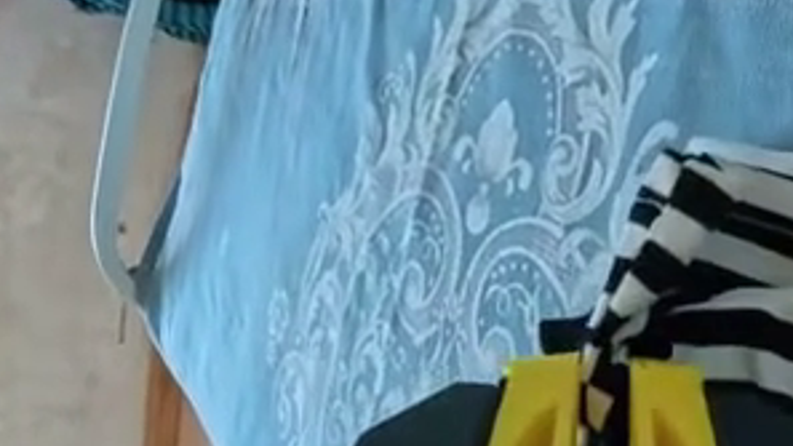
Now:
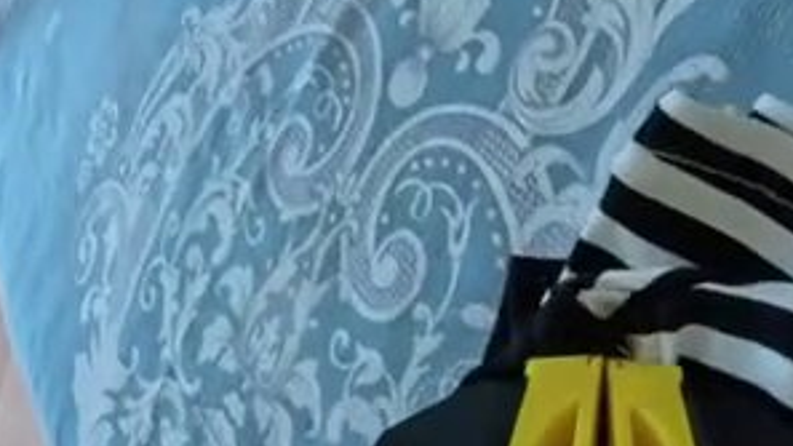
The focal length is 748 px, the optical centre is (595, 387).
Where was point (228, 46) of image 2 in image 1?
[354, 224]
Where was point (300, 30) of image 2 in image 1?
[399, 198]
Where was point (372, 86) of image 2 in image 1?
[455, 225]
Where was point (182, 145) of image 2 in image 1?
[337, 309]
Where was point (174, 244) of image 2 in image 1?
[346, 387]
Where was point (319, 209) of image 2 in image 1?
[438, 328]
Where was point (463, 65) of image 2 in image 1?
[510, 189]
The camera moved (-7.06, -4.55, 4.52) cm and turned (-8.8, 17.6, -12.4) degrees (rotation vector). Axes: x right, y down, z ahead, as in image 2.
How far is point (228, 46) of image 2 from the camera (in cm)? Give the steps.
In image 1: (354, 224)
Lens distortion: too large to triangulate
Depth by eye ≈ 37.2 cm
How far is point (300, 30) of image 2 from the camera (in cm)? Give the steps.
In image 1: (399, 198)
Lens distortion: too large to triangulate
Depth by eye ≈ 34.0 cm
